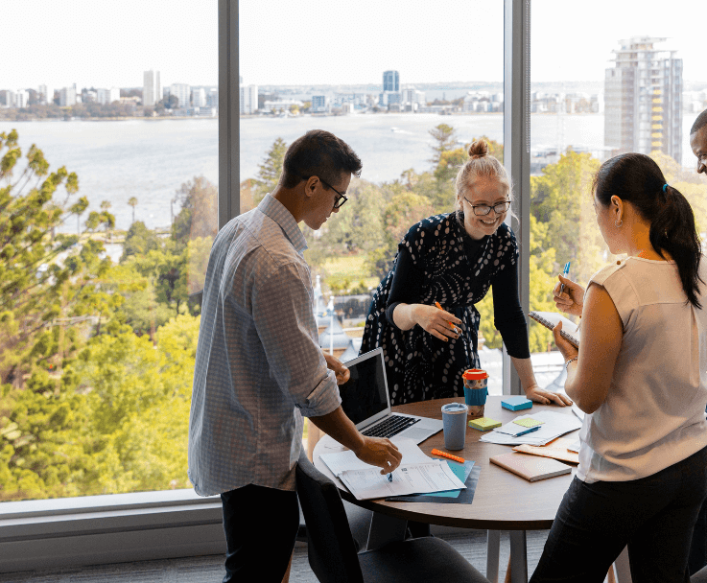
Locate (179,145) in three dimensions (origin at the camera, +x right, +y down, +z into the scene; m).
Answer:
(-0.72, -0.61, 3.86)

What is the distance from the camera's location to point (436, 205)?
4.04 m

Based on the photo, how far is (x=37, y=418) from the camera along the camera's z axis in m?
3.85

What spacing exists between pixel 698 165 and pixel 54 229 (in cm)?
252

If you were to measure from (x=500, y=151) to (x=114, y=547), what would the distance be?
2.37 meters

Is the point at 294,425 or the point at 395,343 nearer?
the point at 294,425

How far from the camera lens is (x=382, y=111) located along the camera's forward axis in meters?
3.94

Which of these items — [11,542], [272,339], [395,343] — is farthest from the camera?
[11,542]

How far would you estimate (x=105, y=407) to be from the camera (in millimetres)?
3885

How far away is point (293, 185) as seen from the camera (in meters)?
2.30

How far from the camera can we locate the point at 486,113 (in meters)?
4.02

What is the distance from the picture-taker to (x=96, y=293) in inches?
152

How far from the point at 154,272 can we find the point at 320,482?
201cm

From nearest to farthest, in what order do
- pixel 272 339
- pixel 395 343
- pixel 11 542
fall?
pixel 272 339
pixel 395 343
pixel 11 542

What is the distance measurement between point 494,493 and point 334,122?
80.7 inches

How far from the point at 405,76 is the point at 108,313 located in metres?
1.61

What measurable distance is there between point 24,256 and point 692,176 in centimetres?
296

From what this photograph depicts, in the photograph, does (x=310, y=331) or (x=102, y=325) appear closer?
(x=310, y=331)

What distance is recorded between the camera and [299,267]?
2.19 metres

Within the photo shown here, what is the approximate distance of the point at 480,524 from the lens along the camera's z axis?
7.17 feet

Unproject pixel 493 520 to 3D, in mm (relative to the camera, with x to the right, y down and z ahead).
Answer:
(338, 552, 2186)

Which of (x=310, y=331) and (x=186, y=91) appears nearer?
(x=310, y=331)

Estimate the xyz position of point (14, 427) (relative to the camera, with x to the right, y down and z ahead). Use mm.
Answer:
(-1389, 558, 3847)
